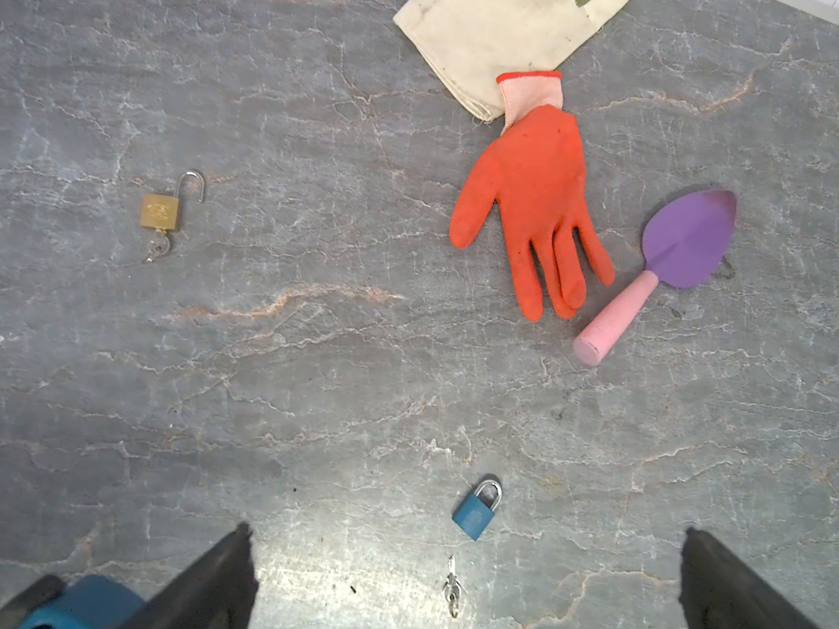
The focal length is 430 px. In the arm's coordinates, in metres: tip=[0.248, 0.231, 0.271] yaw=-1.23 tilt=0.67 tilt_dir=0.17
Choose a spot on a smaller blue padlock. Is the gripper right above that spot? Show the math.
Smaller blue padlock: at (475, 511)
Going straight down, the gripper lands at: (420, 441)
Offset right in the picture ≈ 0.043 m
Offset up in the picture ≈ -0.049 m
Picture right, in the arm's axes = (cos(yaw), sin(yaw)) = (cos(-1.23), sin(-1.23)) = (0.334, -0.942)
Picture up, in the arm's axes = (-sin(yaw), cos(yaw)) = (0.942, 0.334)
Move = offset right × picture right + offset up × picture up = 0.043 × (0.334, -0.942) + (-0.049) × (0.942, 0.334) = (-0.032, -0.057) m
New position = tip + move = (0.248, 0.231) + (-0.032, -0.057) = (0.216, 0.174) m
Distance to move = √((-0.032)² + (-0.057)²) = 0.065 m
Lined up (within 0.02 m)? 0.065 ≥ 0.02, so no
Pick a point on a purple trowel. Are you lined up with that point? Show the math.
Purple trowel: at (686, 237)
Going straight down, the gripper lands at: (420, 441)
Offset right in the picture ≈ 0.240 m
Offset up in the picture ≈ 0.165 m
Picture right, in the arm's axes = (cos(yaw), sin(yaw)) = (cos(-1.23), sin(-1.23)) = (0.334, -0.942)
Picture up, in the arm's axes = (-sin(yaw), cos(yaw)) = (0.942, 0.334)
Move = offset right × picture right + offset up × picture up = 0.240 × (0.334, -0.942) + 0.165 × (0.942, 0.334) = (0.236, -0.171) m
New position = tip + move = (0.248, 0.231) + (0.236, -0.171) = (0.484, 0.060) m
Distance to move = √(0.236² + (-0.171)²) = 0.291 m
Lined up (within 0.02 m)? 0.291 ≥ 0.02, so no
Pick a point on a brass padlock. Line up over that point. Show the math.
Brass padlock: at (161, 208)
Going straight down, the gripper lands at: (420, 441)
Offset right in the picture ≈ -0.203 m
Offset up in the picture ≈ 0.169 m
Picture right, in the arm's axes = (cos(yaw), sin(yaw)) = (cos(-1.23), sin(-1.23)) = (0.334, -0.942)
Picture up, in the arm's axes = (-sin(yaw), cos(yaw)) = (0.942, 0.334)
Move = offset right × picture right + offset up × picture up = -0.203 × (0.334, -0.942) + 0.169 × (0.942, 0.334) = (0.091, 0.248) m
New position = tip + move = (0.248, 0.231) + (0.091, 0.248) = (0.339, 0.479) m
Distance to move = √(0.091² + 0.248²) = 0.264 m
Lined up to begin with (within 0.02 m)? 0.264 ≥ 0.02, so no
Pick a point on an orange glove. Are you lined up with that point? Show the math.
Orange glove: at (526, 173)
Going straight down, the gripper lands at: (420, 441)
Offset right in the picture ≈ 0.087 m
Offset up in the picture ≈ 0.208 m
Picture right, in the arm's axes = (cos(yaw), sin(yaw)) = (cos(-1.23), sin(-1.23)) = (0.334, -0.942)
Picture up, in the arm's axes = (-sin(yaw), cos(yaw)) = (0.942, 0.334)
Move = offset right × picture right + offset up × picture up = 0.087 × (0.334, -0.942) + 0.208 × (0.942, 0.334) = (0.225, -0.012) m
New position = tip + move = (0.248, 0.231) + (0.225, -0.012) = (0.473, 0.219) m
Distance to move = √(0.225² + (-0.012)²) = 0.225 m
Lined up (within 0.02 m)? 0.225 ≥ 0.02, so no
